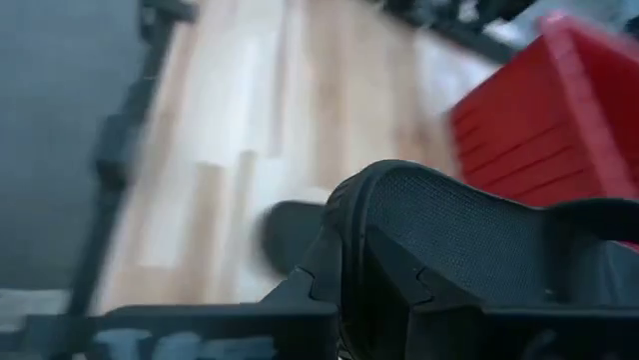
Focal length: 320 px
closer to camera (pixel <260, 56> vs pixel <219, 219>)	pixel <219, 219>
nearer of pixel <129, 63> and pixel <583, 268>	pixel <583, 268>
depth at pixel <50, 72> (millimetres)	317
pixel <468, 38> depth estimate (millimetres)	701
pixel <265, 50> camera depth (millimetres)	443
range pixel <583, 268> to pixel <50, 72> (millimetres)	471
